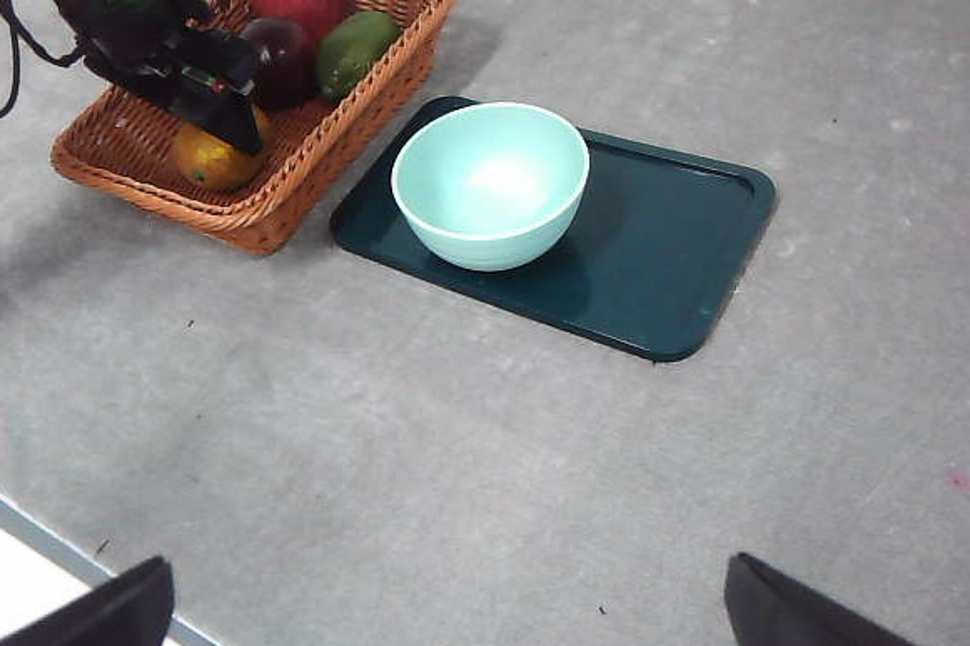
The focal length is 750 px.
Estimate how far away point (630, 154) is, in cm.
52.7
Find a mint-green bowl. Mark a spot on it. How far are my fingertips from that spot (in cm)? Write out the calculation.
Where the fingertips would meet: pixel (455, 579), depth ≈ 12.3 cm
Mint-green bowl: pixel (490, 179), depth ≈ 50.8 cm
Ahead = object depth − fingertip depth = 50.8 − 12.3 = 38.5 cm
Right of the fingertips ≈ 2.6 cm
Down from the fingertips ≈ -17.8 cm
Distance = √(ahead² + right² + down²) = √(38.5² + 2.6² + (-17.8)²) = 42.5 cm
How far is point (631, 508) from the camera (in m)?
0.391
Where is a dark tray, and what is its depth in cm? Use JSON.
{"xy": [638, 279], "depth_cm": 46.7}
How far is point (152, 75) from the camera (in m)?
0.465
